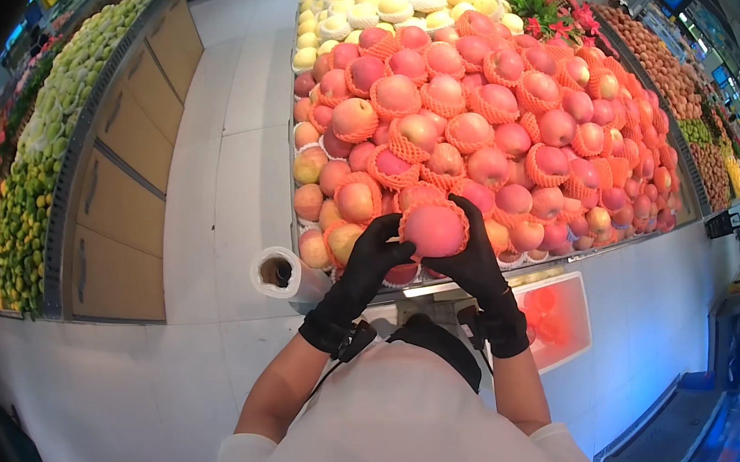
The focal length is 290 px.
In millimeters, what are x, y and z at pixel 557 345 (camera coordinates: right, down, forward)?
(738, 452, 888)

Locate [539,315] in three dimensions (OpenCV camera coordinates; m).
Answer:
(0.642, 0.323, 0.917)

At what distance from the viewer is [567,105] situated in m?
0.514

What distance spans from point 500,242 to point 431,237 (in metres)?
0.265

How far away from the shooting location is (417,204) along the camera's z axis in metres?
0.402

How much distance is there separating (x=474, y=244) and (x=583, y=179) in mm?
381

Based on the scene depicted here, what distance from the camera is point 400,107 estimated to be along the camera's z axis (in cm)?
51.5

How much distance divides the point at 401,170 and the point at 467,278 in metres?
0.252

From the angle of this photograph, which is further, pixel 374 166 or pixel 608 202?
pixel 608 202

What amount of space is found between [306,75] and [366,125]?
0.323 metres

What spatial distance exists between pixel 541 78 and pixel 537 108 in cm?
6.8

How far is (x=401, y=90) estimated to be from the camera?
499 mm

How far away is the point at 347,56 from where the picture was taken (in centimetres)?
59.2

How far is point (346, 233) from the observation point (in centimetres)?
54.1

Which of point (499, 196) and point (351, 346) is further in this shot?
point (499, 196)

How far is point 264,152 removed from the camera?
1.790 metres

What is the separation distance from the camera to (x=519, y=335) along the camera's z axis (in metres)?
0.347

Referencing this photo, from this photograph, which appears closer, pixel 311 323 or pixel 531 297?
pixel 311 323

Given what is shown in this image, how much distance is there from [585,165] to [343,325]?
611mm

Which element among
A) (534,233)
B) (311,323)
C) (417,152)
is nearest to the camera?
(311,323)

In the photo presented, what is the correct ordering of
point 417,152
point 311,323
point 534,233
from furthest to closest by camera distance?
point 534,233
point 417,152
point 311,323

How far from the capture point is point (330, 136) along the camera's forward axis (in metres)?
0.601

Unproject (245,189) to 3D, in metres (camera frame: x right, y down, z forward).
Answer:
(-0.841, -0.281, 1.778)
